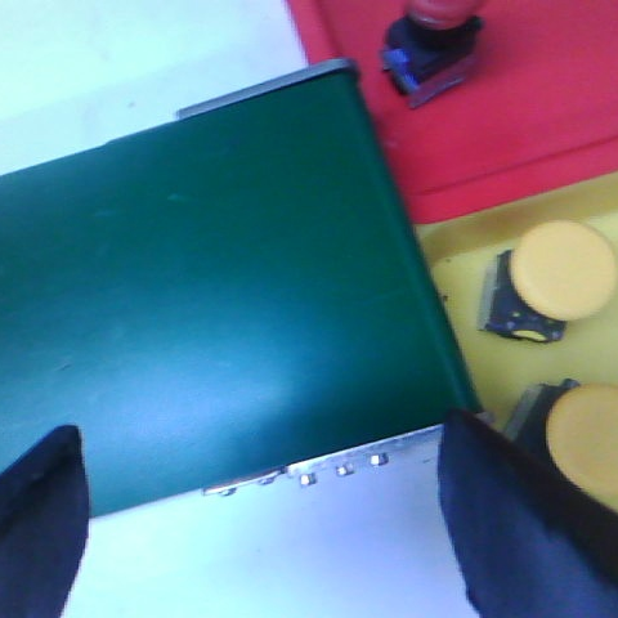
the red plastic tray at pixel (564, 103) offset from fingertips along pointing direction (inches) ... 10
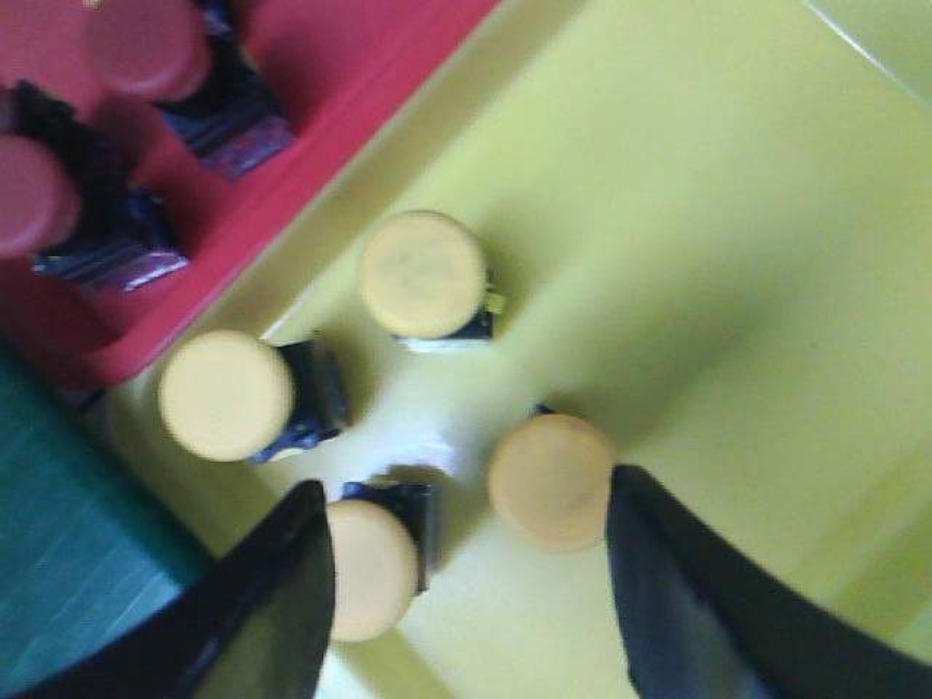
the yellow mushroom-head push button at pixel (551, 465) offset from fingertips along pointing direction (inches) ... 3
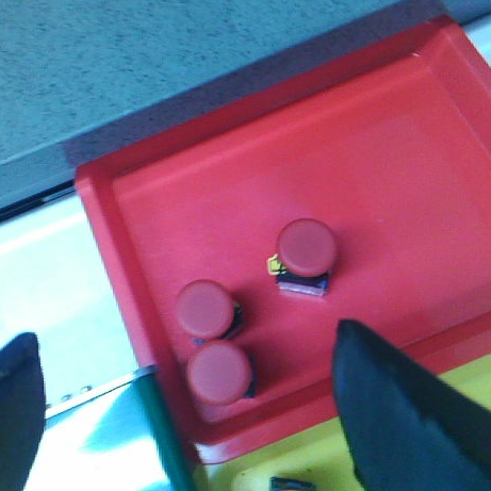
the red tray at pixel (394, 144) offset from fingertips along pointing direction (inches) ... 13
